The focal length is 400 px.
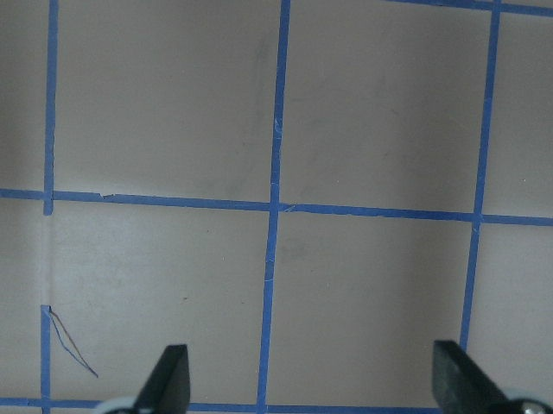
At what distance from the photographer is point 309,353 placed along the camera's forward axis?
0.472 meters

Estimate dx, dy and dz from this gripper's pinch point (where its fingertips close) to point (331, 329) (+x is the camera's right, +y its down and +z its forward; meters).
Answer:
(0.050, 0.087, 0.311)

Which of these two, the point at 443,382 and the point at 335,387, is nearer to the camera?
the point at 443,382

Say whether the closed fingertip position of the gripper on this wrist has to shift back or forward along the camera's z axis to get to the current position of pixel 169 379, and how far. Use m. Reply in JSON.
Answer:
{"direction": "back", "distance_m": 0.038}

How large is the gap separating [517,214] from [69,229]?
0.512 meters

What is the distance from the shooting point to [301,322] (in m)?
0.468

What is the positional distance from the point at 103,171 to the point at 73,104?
0.077 meters

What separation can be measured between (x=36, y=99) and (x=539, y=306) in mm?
624

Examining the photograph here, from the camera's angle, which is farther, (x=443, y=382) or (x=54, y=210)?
(x=54, y=210)

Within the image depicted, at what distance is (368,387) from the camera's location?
48.1 centimetres

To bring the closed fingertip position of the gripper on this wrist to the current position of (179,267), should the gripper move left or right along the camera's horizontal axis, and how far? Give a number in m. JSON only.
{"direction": "left", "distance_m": 0.123}

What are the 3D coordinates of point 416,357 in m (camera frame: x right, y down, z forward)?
(0.165, 0.181, 0.481)

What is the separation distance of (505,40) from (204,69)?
1.115ft

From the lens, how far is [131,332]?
0.456 metres

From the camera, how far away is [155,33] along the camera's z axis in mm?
428

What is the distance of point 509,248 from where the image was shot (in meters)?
0.477

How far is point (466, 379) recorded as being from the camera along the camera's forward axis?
119mm

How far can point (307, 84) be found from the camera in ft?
1.455

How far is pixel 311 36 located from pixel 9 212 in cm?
38.0

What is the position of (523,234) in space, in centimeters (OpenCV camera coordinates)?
(29.1, 3.2, 47.7)

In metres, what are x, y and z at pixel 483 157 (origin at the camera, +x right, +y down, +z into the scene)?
(0.237, -0.058, 0.464)

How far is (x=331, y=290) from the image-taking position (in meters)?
0.467

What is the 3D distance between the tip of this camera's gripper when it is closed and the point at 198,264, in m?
0.311

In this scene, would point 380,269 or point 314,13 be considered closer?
point 314,13

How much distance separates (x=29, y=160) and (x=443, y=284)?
19.14 inches
